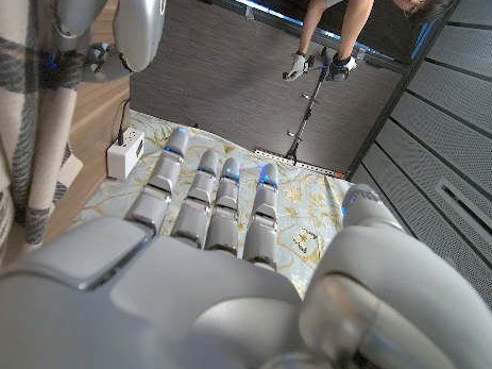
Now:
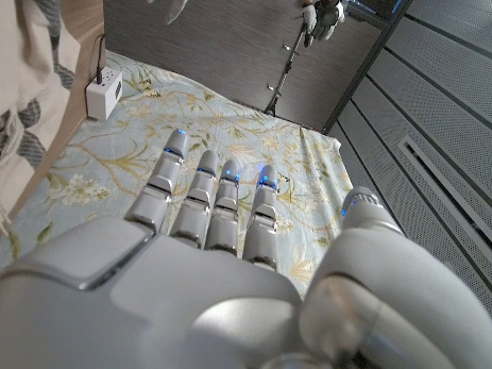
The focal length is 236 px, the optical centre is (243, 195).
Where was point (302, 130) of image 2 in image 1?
[327, 178]
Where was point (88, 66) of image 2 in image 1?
[111, 129]
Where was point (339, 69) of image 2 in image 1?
[360, 113]
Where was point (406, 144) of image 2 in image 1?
[444, 187]
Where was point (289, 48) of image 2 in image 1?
[308, 97]
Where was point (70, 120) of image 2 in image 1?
[89, 182]
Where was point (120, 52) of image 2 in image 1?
[148, 111]
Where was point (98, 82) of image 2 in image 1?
[119, 143]
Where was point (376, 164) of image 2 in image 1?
[411, 209]
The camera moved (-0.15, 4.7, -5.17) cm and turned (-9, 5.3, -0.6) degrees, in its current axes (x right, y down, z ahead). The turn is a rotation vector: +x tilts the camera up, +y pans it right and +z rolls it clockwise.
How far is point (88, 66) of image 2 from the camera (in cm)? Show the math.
Match in image 1: (111, 129)
Lens distortion: small, but non-square pixels can throw off triangulation
Depth by eye ≈ 57.0 cm
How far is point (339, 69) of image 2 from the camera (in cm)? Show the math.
Match in image 1: (360, 113)
Lens distortion: small, but non-square pixels can throw off triangulation
Depth by eye ≈ 189.6 cm
